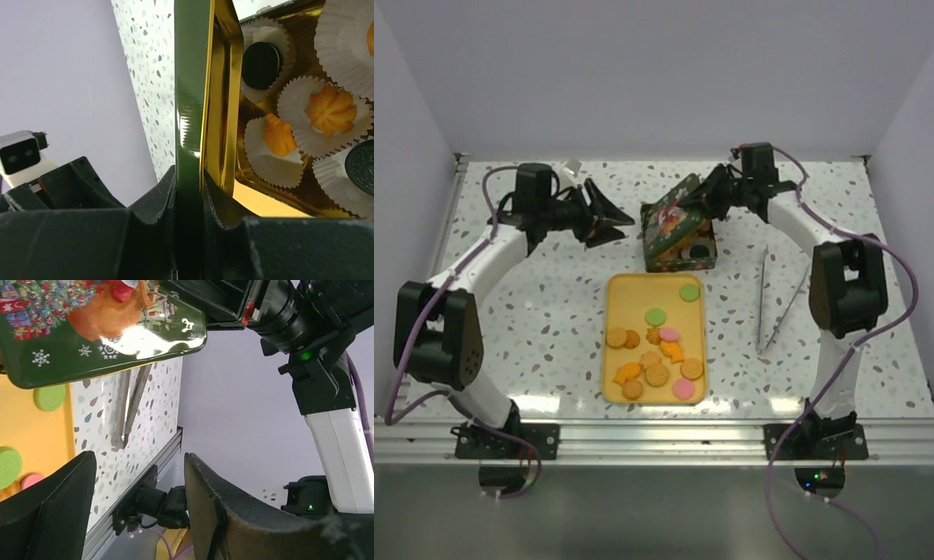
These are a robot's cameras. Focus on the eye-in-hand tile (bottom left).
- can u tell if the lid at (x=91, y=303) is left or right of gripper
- Left.
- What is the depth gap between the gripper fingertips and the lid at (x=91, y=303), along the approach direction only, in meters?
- Roughly 0.119 m.
